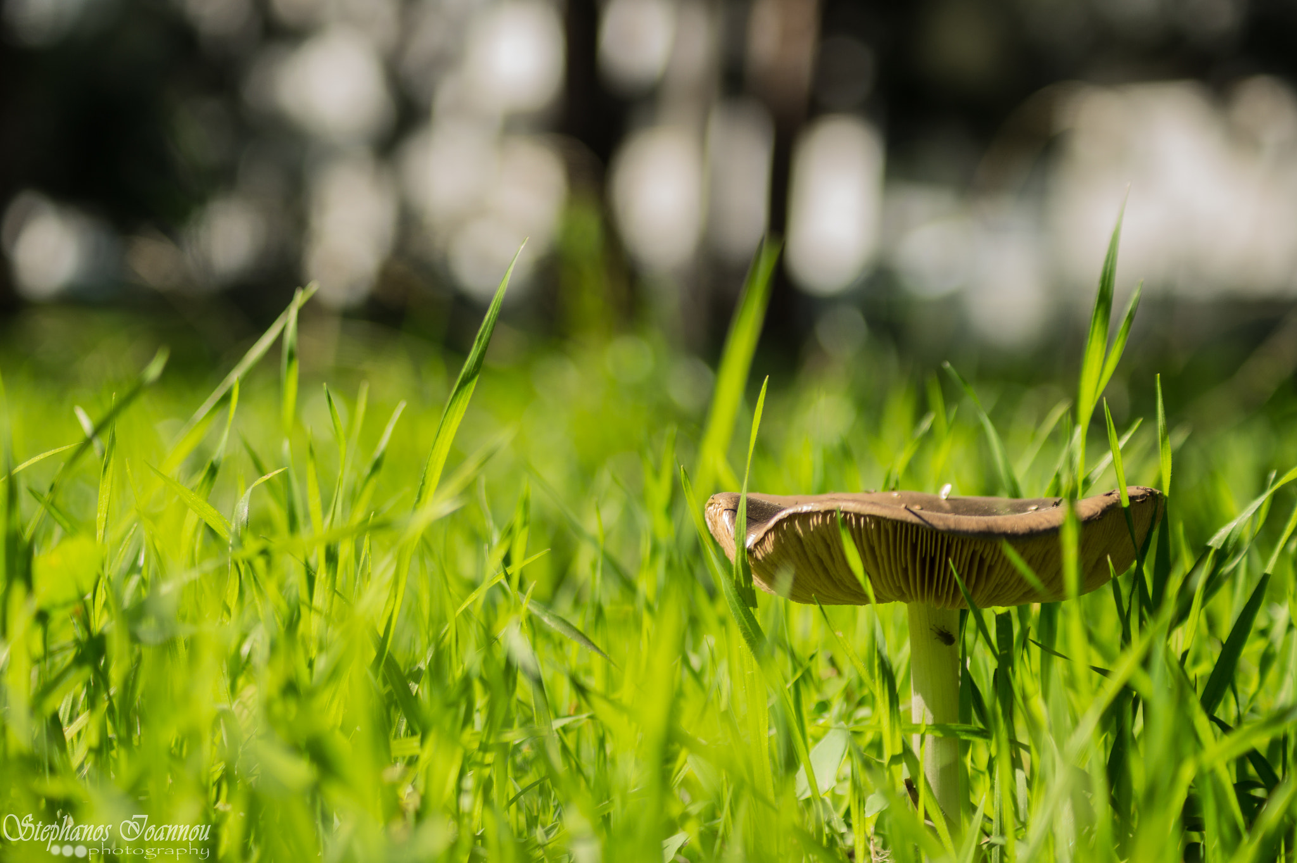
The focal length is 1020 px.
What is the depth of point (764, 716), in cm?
16.3
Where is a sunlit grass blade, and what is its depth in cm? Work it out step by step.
Position in the image: (441, 455)
Edges: (375, 665), (519, 249)
Span in pixels = √((519 - 375)² + (665 - 249)²) = 440 px
Actual span ≈ 7.8 cm
Depth = focal length · actual span / span in pixels = 1020 · 7.8 / 440 = 18.1 cm
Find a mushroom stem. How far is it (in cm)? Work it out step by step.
Position in the image: (938, 699)
Edges: (928, 605), (949, 823)
Span in pixels = √((949 - 928)² + (823 - 605)²) = 219 px
Actual span ≈ 4.1 cm
Depth = focal length · actual span / span in pixels = 1020 · 4.1 / 219 = 19.1 cm
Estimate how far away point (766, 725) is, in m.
0.163
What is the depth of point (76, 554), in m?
0.176
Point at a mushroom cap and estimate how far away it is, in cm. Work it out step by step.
Position in the image: (929, 544)
Edges: (722, 544), (1143, 541)
Span in pixels = √((1143 - 722)² + (544 - 541)²) = 421 px
Actual span ≈ 7.2 cm
Depth = focal length · actual span / span in pixels = 1020 · 7.2 / 421 = 17.4 cm
